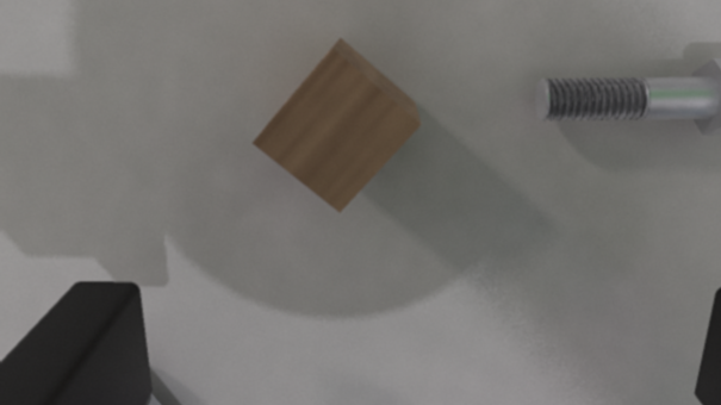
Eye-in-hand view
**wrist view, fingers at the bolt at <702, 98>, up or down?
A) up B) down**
A

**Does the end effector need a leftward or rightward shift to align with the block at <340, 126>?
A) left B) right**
A

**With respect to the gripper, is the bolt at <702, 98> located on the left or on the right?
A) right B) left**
A

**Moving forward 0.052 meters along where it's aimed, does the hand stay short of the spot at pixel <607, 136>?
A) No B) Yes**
A

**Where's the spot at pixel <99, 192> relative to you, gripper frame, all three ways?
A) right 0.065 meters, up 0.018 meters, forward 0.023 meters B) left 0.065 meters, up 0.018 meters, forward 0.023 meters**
B

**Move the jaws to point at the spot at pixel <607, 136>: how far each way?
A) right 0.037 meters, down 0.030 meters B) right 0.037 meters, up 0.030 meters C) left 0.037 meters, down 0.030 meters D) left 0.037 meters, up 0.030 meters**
B

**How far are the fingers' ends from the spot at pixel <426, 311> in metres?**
0.024 meters.

